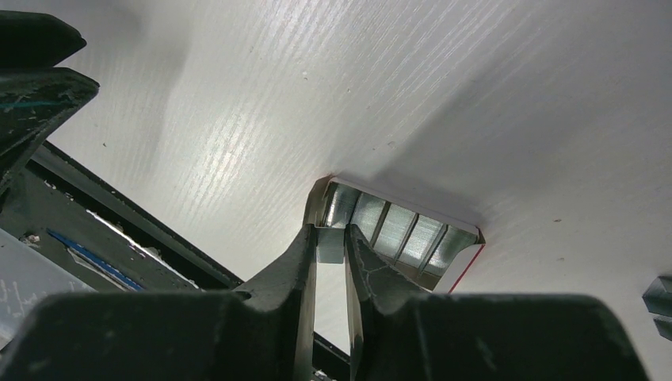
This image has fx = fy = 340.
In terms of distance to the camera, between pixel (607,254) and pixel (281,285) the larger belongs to pixel (607,254).
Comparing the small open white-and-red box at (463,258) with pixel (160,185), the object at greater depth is pixel (160,185).
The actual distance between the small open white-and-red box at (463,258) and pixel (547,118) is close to 2.6 inches.
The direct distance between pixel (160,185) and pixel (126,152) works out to 1.0 inches.
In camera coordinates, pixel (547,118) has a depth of 4.4 inches.
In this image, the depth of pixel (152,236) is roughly 9.6 inches.
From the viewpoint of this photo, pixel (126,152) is 7.6 inches away.
